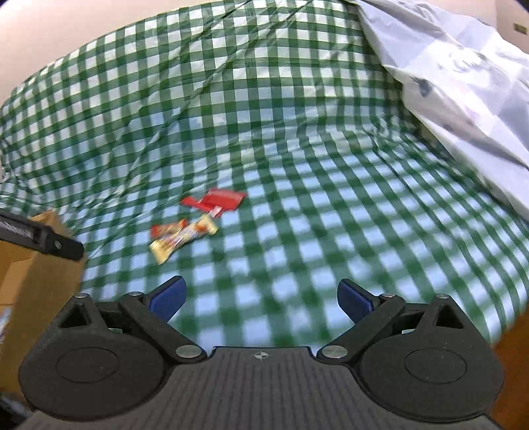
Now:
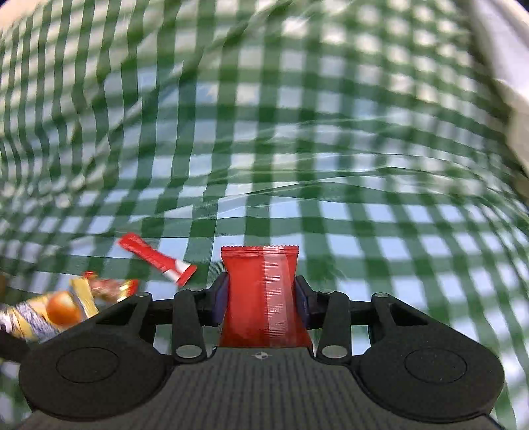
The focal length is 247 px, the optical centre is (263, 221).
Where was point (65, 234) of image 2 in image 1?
[126, 217]
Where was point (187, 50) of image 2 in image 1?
[179, 98]
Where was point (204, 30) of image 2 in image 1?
[187, 83]
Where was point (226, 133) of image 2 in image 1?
[211, 144]
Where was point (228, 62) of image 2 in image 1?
[205, 101]
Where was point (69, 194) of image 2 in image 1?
[116, 198]
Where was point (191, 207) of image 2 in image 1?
[203, 184]
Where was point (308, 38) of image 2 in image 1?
[249, 77]
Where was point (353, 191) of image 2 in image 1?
[288, 160]
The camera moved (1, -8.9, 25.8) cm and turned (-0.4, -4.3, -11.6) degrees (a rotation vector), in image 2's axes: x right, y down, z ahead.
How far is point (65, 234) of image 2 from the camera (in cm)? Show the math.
In image 1: (126, 217)
Lens distortion: too large to triangulate
Depth ≈ 25.7 cm
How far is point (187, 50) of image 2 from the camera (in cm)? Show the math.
In image 1: (179, 98)
Lens distortion: too large to triangulate
Depth ≈ 29.1 cm
